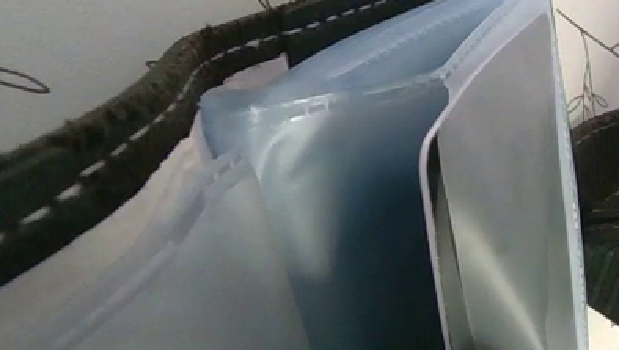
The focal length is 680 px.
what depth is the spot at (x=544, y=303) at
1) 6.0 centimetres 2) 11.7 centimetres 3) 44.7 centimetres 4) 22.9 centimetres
2
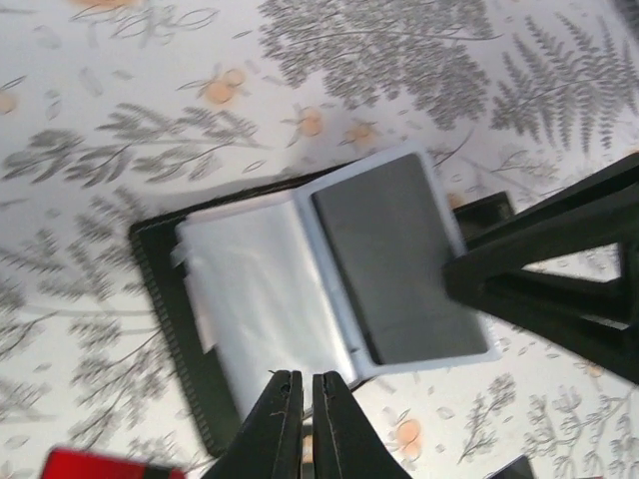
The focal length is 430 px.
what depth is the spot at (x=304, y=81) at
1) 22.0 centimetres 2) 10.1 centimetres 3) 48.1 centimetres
1
